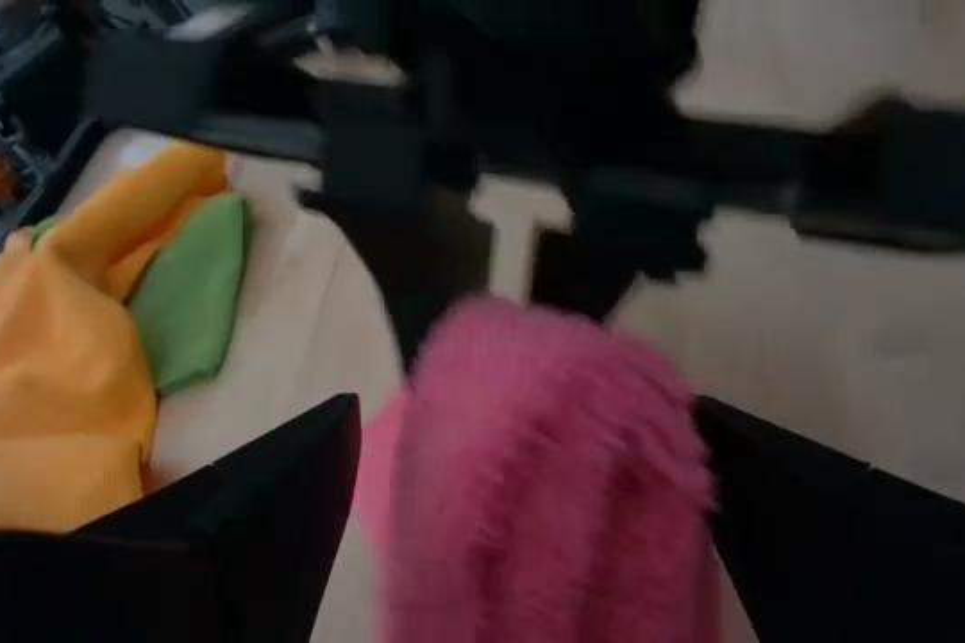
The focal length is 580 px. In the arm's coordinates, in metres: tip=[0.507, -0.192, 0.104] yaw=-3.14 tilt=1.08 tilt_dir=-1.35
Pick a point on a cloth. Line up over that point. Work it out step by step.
Cloth: pixel (183, 304)
Going straight down, the gripper lands at: (632, 571)
Gap right in the image ≈ -0.234 m
Gap up in the image ≈ 0.172 m
Image right, in the arm's axes = (cos(yaw), sin(yaw)) = (cos(-3.14), sin(-3.14)) = (-1.000, -0.002)
Image up, in the arm's axes = (-sin(yaw), cos(yaw)) = (0.002, -1.000)
Move = gap right × image right + gap up × image up = -0.234 × (-1.000, -0.002) + 0.172 × (0.002, -1.000) = (0.234, -0.172) m
Goal = tip + move = (0.507, -0.192) + (0.234, -0.172) = (0.741, -0.364) m
Length of the move = √(0.234² + (-0.172)²) = 0.290 m
Lined up already (within 0.02 m)? 0.290 ≥ 0.02, so no
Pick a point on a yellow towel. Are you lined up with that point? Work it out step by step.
Yellow towel: pixel (29, 390)
Going straight down, the gripper lands at: (632, 571)
Gap right in the image ≈ -0.297 m
Gap up in the image ≈ 0.114 m
Image right, in the arm's axes = (cos(yaw), sin(yaw)) = (cos(-3.14), sin(-3.14)) = (-1.000, -0.002)
Image up, in the arm's axes = (-sin(yaw), cos(yaw)) = (0.002, -1.000)
Move = gap right × image right + gap up × image up = -0.297 × (-1.000, -0.002) + 0.114 × (0.002, -1.000) = (0.297, -0.113) m
Goal = tip + move = (0.507, -0.192) + (0.297, -0.113) = (0.804, -0.305) m
Length of the move = √(0.297² + (-0.113)²) = 0.318 m
Lined up (within 0.02 m)? 0.318 ≥ 0.02, so no
